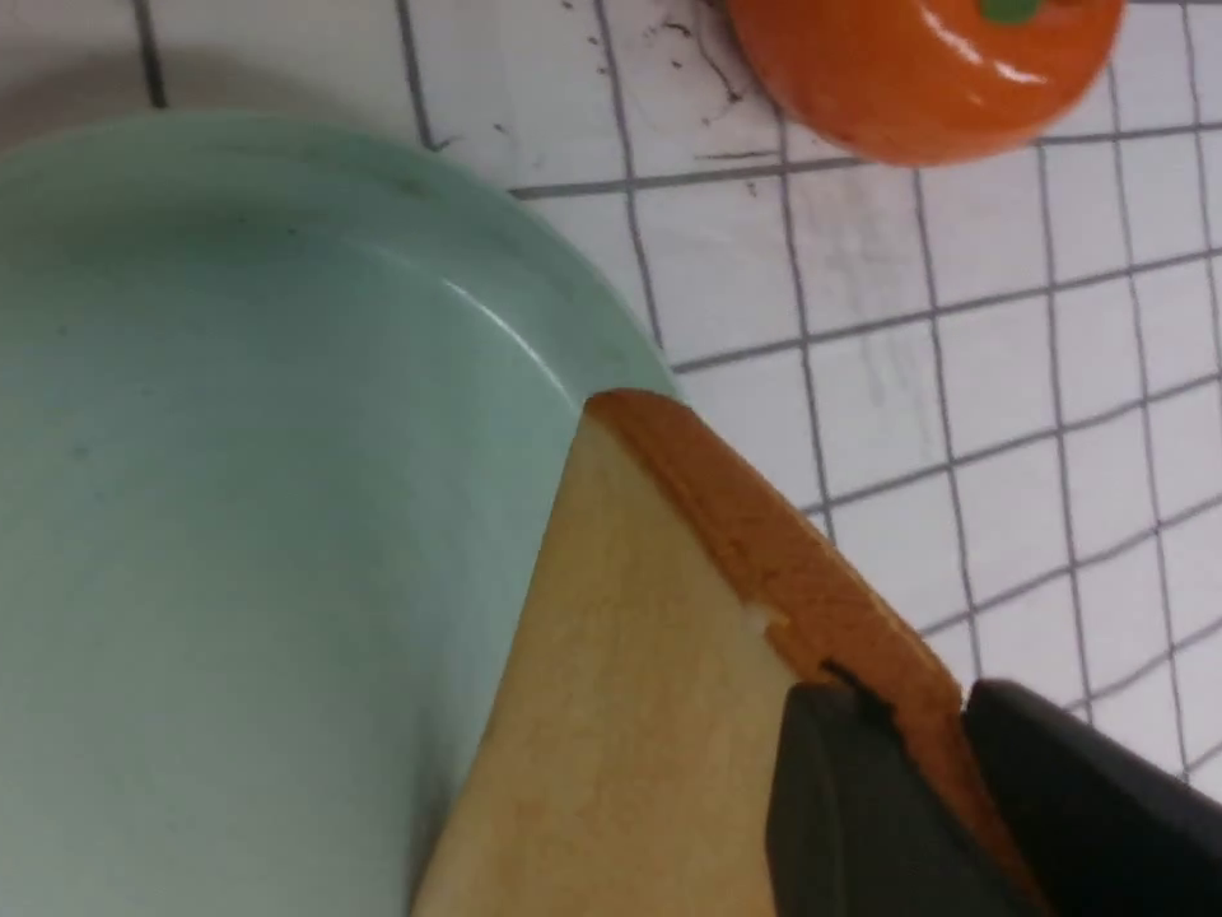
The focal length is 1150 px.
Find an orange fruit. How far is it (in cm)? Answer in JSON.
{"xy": [928, 80], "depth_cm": 21.7}
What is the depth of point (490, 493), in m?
0.22
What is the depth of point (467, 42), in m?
0.23
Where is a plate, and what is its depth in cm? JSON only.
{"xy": [91, 520], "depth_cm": 18.1}
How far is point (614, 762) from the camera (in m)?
0.13
